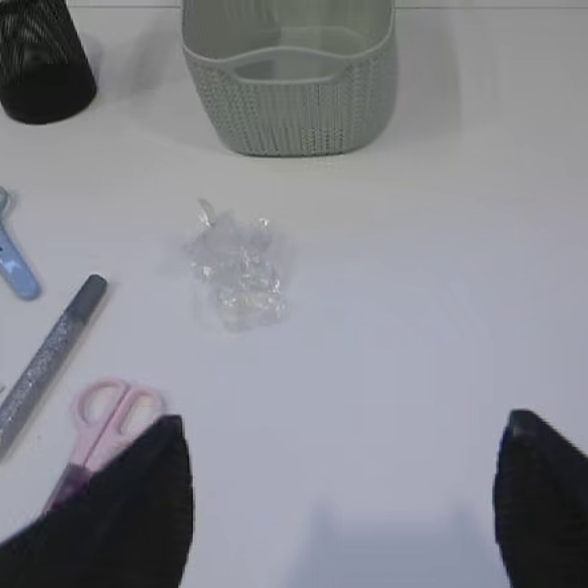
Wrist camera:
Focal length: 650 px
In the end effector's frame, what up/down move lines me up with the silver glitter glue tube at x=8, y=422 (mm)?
146 millimetres down

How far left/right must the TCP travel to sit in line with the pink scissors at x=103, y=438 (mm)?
131 millimetres to the left

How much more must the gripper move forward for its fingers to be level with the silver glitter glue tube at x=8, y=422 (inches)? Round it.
8 inches

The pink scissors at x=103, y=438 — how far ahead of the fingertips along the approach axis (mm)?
207 millimetres

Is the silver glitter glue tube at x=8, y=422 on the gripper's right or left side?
left

